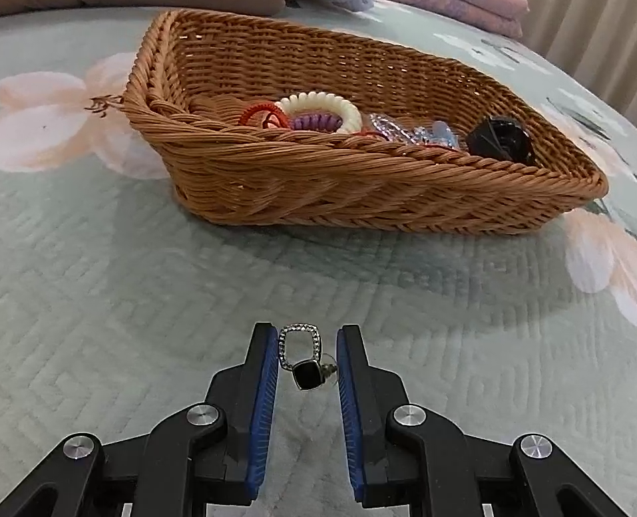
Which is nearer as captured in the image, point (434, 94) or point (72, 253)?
point (72, 253)

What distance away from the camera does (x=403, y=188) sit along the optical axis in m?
0.184

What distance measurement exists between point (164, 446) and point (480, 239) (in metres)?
0.224

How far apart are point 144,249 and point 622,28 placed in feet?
6.670

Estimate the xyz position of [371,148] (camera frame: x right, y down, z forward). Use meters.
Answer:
(0.020, -0.042, 0.152)

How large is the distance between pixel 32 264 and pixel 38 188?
5.4 cm

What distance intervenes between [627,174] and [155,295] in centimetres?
63.7

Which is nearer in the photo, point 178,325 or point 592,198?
point 178,325

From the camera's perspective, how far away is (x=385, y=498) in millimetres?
70

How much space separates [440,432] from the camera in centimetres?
7.7

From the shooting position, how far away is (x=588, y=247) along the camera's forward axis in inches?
10.93

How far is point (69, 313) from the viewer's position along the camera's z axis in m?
0.138

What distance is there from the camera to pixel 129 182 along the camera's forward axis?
197mm

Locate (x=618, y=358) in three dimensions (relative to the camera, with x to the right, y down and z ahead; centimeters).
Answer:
(18.5, 6.6, 19.9)

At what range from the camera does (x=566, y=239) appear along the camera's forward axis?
0.905ft

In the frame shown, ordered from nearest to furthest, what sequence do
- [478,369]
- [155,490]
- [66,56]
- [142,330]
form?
[155,490] → [142,330] → [478,369] → [66,56]

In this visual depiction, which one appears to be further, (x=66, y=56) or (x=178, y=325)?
(x=66, y=56)

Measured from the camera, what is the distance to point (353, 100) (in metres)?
0.306

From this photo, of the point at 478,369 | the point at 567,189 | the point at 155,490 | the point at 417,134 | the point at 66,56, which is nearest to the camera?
the point at 155,490

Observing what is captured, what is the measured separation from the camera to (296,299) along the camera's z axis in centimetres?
17.4

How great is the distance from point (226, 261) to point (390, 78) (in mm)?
223

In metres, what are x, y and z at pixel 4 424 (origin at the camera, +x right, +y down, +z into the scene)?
(-0.105, 0.059, 0.100)

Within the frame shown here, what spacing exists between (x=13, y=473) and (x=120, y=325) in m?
0.071
